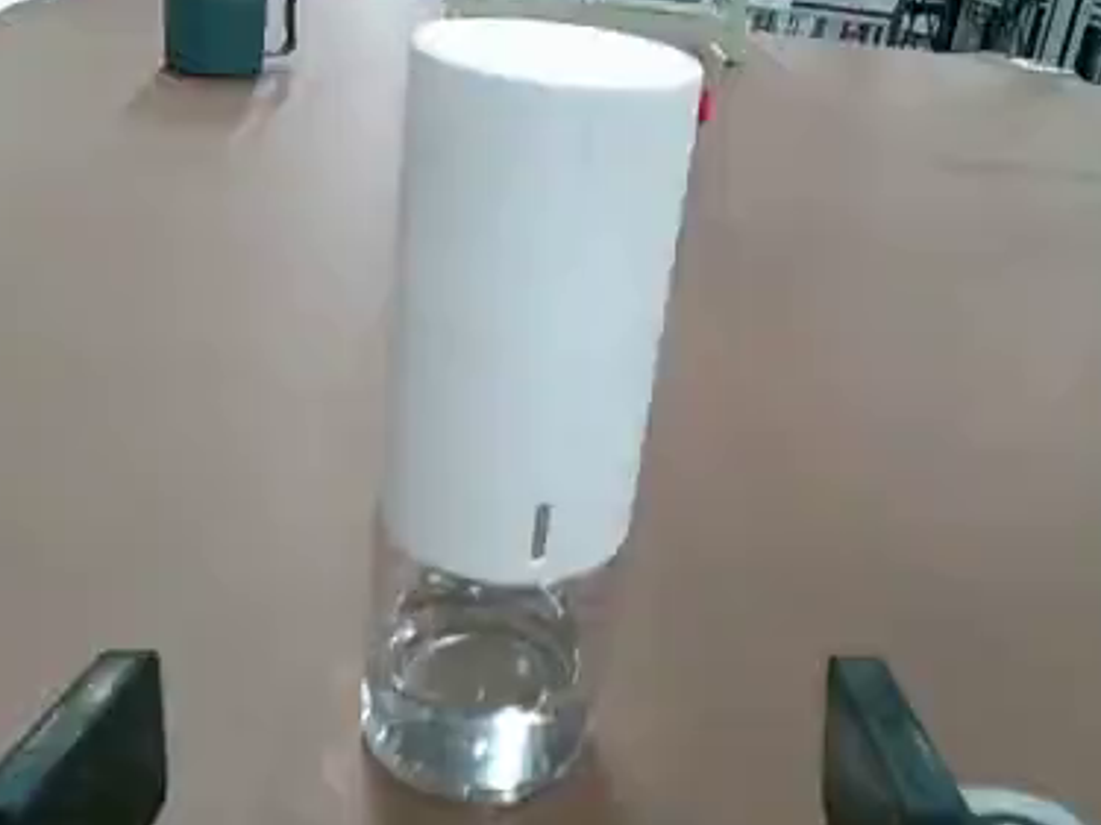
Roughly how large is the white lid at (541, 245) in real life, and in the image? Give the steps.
True size ≈ 12.5 cm
Opposite edges: (514, 583), (559, 24)
Apparent size = √((559 - 514)² + (583 - 24)²) = 561 px
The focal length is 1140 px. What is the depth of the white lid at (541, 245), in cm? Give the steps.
Distance = focal length · true size / apparent size = 1140 · 12.5 / 561 = 25.4 cm
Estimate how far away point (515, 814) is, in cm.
28.6
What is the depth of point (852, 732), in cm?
12.4
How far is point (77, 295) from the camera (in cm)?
51.8
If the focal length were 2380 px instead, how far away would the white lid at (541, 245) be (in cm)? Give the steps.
Distance = focal length · true size / apparent size = 2380 · 12.5 / 561 = 53.0 cm
